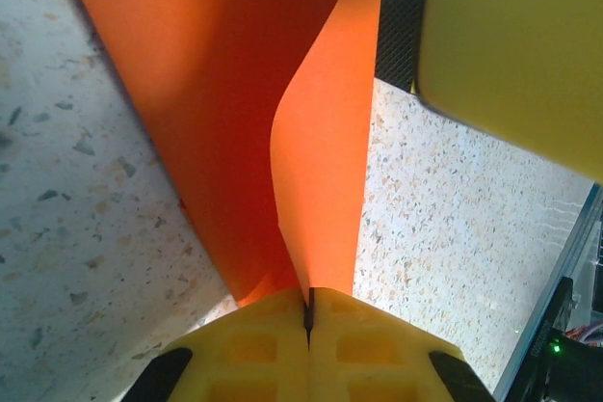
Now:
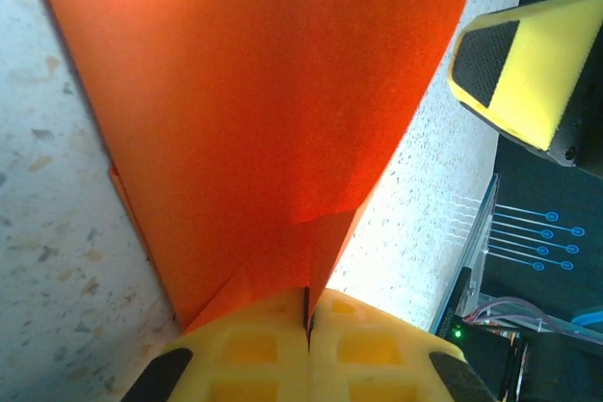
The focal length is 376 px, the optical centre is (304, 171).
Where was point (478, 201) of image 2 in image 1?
[577, 204]
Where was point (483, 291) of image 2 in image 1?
[596, 309]
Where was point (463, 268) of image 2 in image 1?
[563, 278]
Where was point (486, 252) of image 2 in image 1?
[597, 263]
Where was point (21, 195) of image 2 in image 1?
[142, 180]
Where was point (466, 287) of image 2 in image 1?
[567, 299]
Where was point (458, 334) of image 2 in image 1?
[556, 348]
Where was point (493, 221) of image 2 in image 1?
out of view
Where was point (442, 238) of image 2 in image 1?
[527, 242]
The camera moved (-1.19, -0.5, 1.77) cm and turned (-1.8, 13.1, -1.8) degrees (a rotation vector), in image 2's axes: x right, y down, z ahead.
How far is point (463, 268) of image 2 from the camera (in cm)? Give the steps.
Same point in image 1: (563, 278)
Lens distortion: small
Corrected for the turn = (563, 278) rotated by (1.8, -13.1, 1.8) degrees = (448, 260)
Disparity in x = 448 - 463 = -15 px
Pixels from centre = 448 - 304 = 144 px
Depth = (focal length × move right - pixels from centre × move ahead) / disparity = (376 × (-1.19) - 144 × 1.77) / (-15) = (-447.44 - 254.88) / (-15) = -702.32 / (-15) = 46.8 cm
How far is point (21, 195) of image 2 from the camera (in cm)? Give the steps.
Same point in image 1: (142, 180)
Lens distortion: small
Corrected for the turn = (142, 180) rotated by (1.8, -13.1, 1.8) degrees = (27, 161)
Disparity in y = 161 - 195 = -34 px
Pixels from centre = 161 - 171 = -10 px
Depth = (focal length × move down - pixels from centre × move ahead) / disparity = (376 × (-0.5) - (-10) × 1.77) / (-34) = (-188 - (-17.7)) / (-34) = -170.3 / (-34) = 5.0 cm
